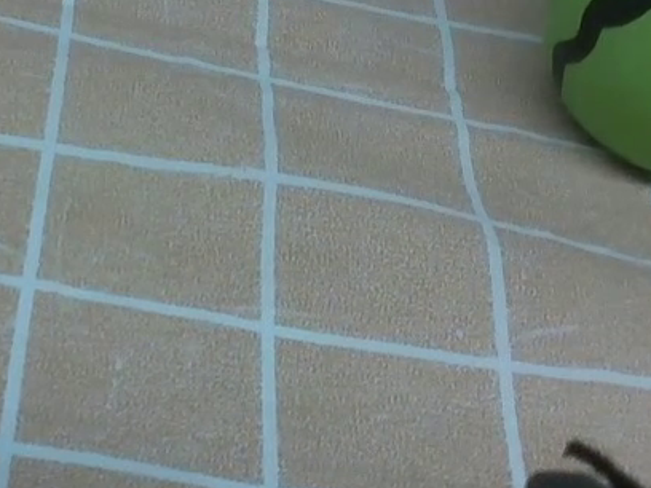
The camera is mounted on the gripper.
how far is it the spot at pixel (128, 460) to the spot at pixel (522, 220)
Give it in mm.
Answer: Approximately 119 mm
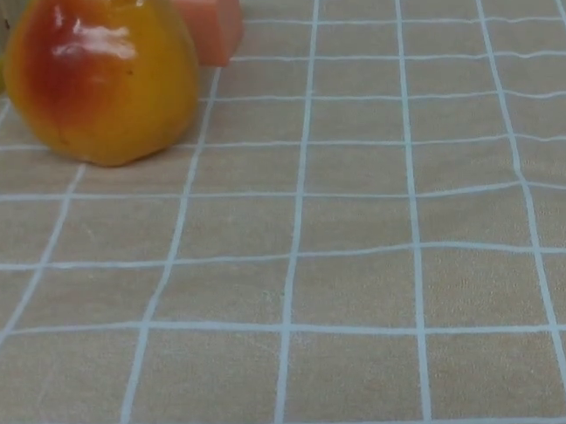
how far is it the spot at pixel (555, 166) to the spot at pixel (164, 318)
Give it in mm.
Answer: Approximately 182 mm
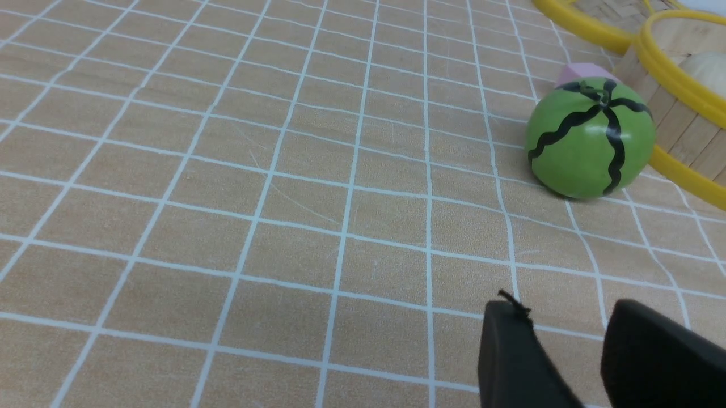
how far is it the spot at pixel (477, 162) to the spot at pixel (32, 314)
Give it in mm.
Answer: Approximately 264 mm
